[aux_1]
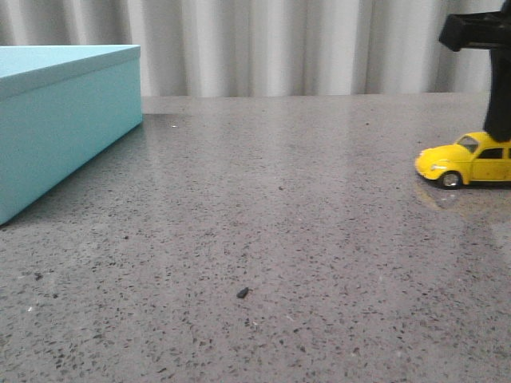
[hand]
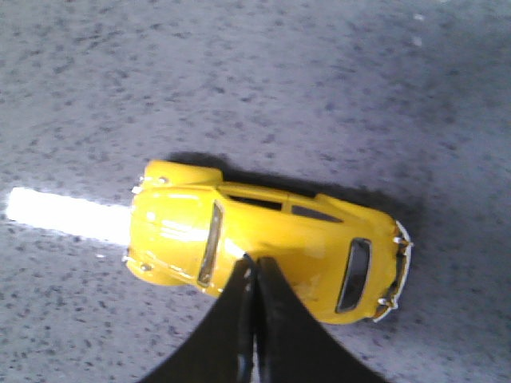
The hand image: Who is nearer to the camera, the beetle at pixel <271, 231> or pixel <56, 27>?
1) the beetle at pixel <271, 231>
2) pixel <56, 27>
1)
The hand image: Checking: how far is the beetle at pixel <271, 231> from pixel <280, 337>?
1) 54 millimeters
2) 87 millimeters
1)
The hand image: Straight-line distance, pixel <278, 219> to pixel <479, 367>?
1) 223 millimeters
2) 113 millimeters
2)
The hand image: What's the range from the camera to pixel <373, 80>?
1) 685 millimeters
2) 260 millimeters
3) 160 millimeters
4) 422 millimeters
3)
